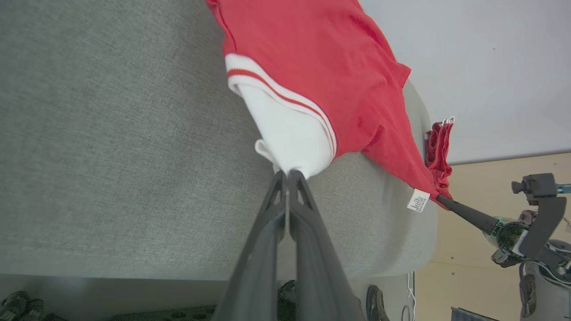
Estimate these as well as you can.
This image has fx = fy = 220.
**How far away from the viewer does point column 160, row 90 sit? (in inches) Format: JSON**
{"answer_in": 5.5}

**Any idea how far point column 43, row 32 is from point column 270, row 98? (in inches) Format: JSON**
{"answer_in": 4.9}

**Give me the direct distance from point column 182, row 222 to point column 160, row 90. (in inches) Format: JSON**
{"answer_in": 3.4}

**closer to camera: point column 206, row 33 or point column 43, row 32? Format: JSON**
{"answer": "point column 43, row 32"}

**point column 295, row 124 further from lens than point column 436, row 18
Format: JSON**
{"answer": false}

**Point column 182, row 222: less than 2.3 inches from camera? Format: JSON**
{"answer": false}

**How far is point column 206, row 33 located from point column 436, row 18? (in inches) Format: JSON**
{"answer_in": 25.8}

